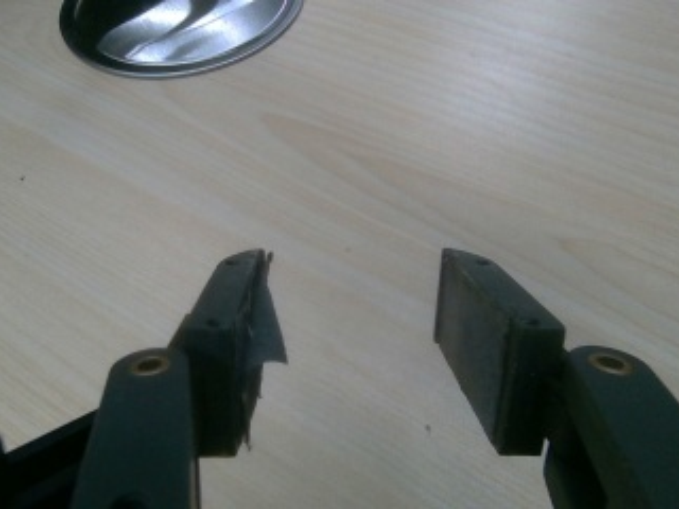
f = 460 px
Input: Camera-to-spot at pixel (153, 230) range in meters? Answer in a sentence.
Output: I'd say 0.199 meters.
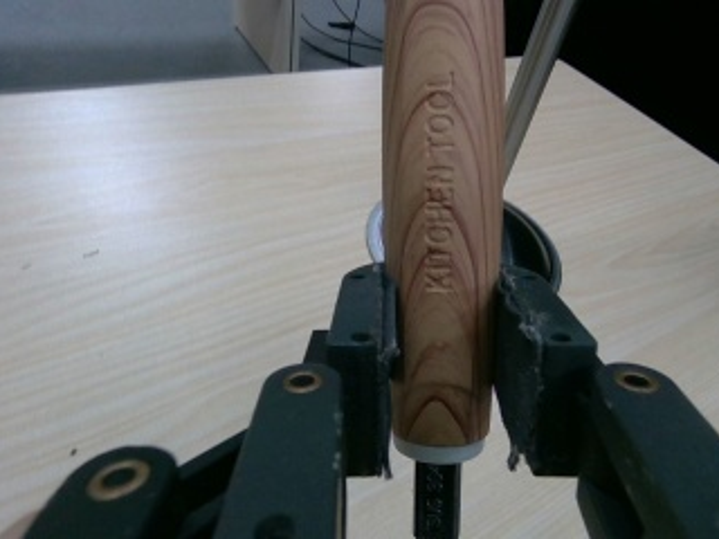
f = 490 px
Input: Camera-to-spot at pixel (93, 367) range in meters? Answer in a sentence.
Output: I'd say 0.257 meters.
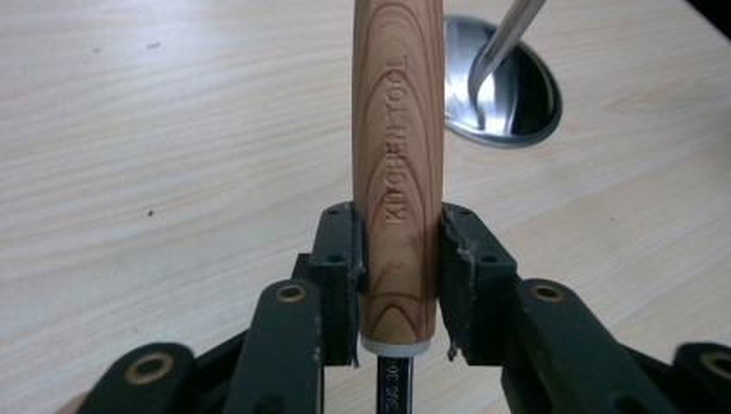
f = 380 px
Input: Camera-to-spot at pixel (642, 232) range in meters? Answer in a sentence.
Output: I'd say 0.272 meters.
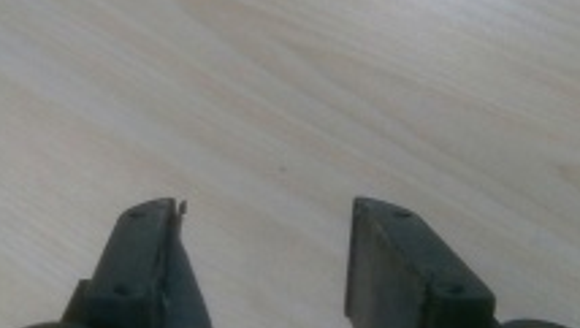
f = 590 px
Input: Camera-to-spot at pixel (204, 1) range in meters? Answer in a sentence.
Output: I'd say 0.221 meters.
